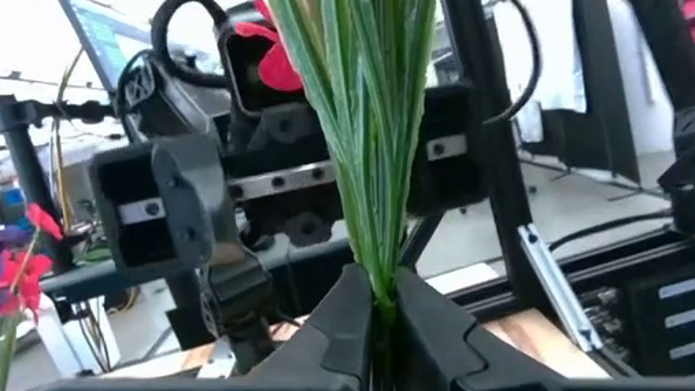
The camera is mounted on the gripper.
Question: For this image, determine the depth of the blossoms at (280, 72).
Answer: 8.8 in

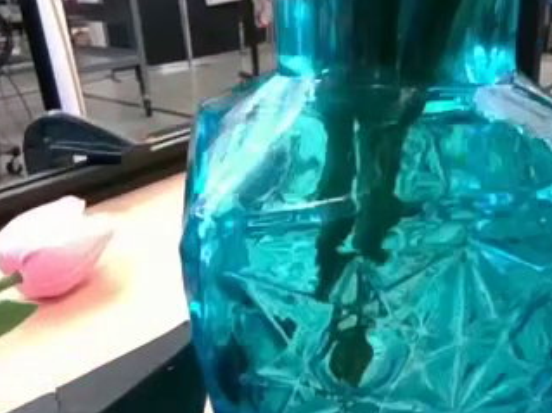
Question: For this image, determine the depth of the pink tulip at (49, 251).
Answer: 8.7 in

